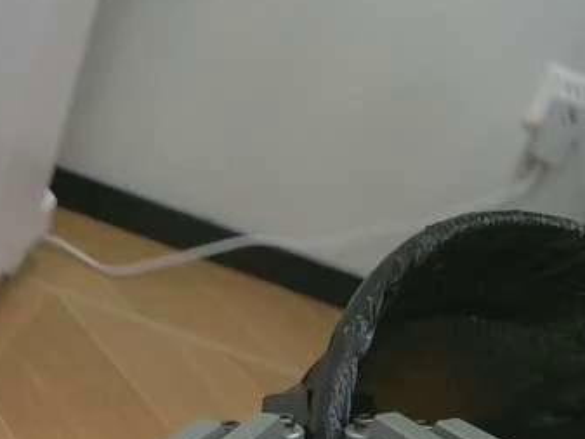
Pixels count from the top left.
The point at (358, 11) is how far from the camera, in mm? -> 911 millimeters
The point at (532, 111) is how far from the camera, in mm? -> 936 millimeters
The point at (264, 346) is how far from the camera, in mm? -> 845 millimeters
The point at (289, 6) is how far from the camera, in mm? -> 913 millimeters
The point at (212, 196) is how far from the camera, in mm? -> 993 millimeters
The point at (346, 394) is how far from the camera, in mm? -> 188 millimeters
